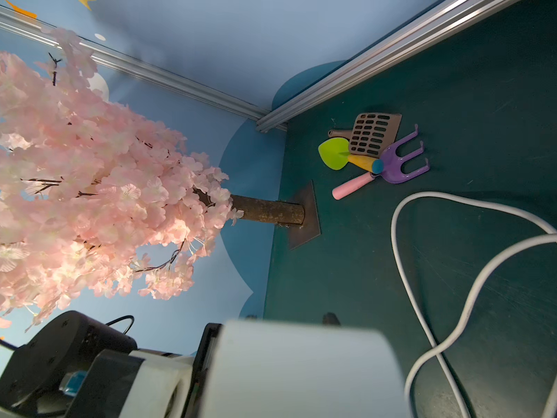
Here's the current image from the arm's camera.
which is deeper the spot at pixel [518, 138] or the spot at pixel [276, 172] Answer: spot at pixel [276, 172]
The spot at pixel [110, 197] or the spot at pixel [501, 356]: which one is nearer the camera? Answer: spot at pixel [501, 356]
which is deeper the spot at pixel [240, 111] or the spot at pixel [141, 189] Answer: spot at pixel [240, 111]
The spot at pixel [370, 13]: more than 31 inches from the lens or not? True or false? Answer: false
